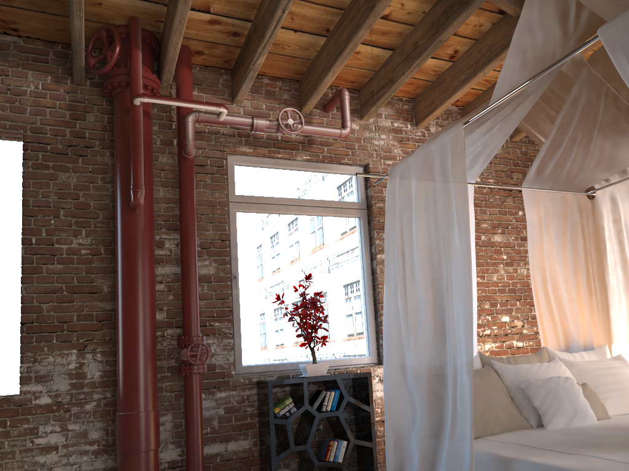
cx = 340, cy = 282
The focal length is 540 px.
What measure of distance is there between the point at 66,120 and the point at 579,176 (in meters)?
3.71

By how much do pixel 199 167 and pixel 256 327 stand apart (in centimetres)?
133

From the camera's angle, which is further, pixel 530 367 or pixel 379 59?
pixel 379 59

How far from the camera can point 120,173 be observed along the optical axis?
12.2ft

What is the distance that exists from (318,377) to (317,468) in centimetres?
66

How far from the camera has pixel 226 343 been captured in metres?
4.12

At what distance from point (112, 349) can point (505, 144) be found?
4.22 meters

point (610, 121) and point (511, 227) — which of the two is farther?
point (511, 227)

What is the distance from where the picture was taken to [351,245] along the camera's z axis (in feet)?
15.7

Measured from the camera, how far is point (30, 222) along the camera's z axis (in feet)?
12.1

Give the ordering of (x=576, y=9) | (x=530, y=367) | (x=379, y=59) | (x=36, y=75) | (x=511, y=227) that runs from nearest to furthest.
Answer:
(x=576, y=9)
(x=530, y=367)
(x=36, y=75)
(x=379, y=59)
(x=511, y=227)

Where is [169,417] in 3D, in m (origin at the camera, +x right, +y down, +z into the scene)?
(-1.23, 0.97, 3.87)

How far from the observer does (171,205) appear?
411 centimetres

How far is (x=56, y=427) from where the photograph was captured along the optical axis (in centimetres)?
357

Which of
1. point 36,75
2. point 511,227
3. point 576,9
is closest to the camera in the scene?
point 576,9

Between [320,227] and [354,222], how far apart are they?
1.09 feet

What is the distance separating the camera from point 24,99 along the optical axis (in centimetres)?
379

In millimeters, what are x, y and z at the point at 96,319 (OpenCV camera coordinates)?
(-1702, 262, 3770)

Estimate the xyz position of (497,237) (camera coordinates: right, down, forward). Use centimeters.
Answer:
(155, -45, 539)

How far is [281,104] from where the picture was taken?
4609 mm

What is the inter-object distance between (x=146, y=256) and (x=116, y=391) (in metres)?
0.97

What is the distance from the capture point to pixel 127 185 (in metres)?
3.70

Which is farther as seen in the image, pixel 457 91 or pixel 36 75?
pixel 457 91
